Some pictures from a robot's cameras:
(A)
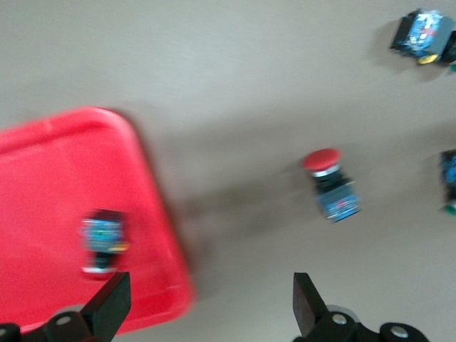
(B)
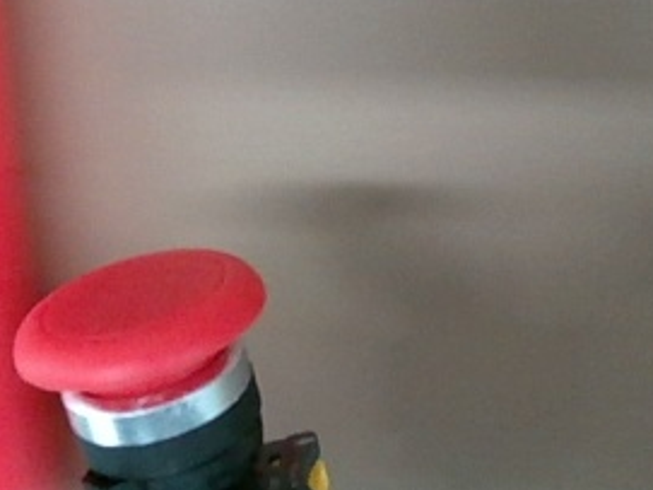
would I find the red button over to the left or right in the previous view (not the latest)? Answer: right
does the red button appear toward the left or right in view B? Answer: left
